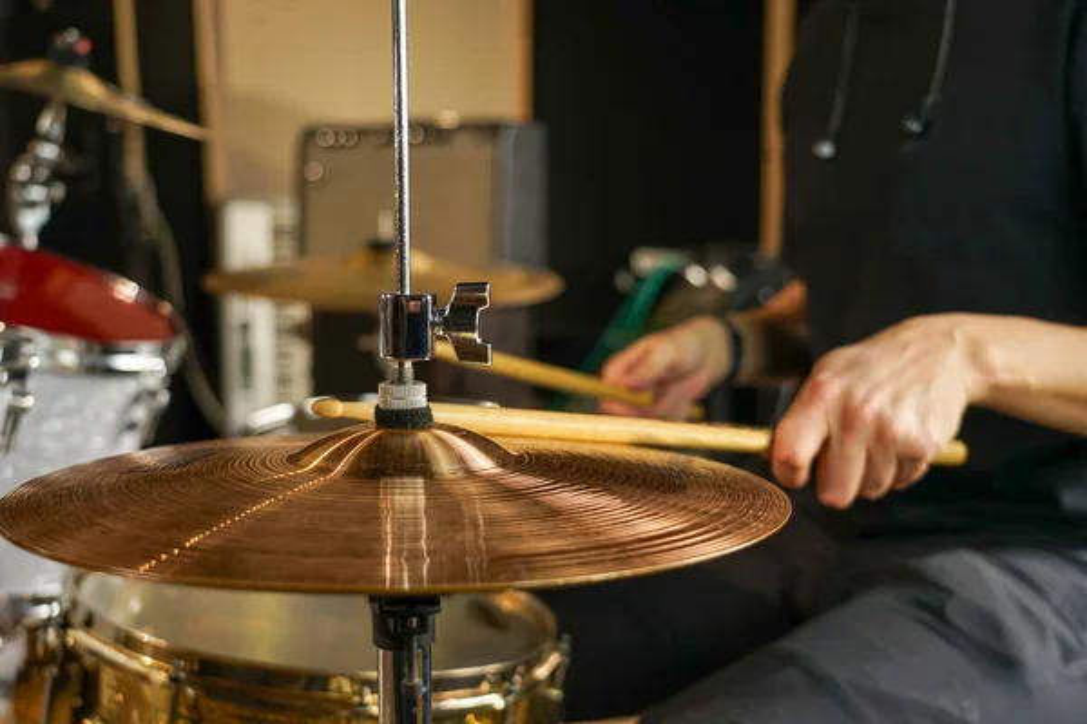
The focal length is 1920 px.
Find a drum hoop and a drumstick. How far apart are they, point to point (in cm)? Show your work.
Drum hoop: pixel (314, 677), depth: about 120.3 cm
Drumstick: pixel (596, 426), depth: about 123.2 cm
Offset in the image plane: about 23.7 cm
Depth offset = 123.2 - 120.3 = 2.9 cm
Total distance = sqrt(offset in the image plane^2 + depth offset^2) = sqrt(23.7^2 + 2.9^2) = 23.9 cm
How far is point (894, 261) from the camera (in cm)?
152.8
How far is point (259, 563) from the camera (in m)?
0.969
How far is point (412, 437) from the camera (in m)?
1.099
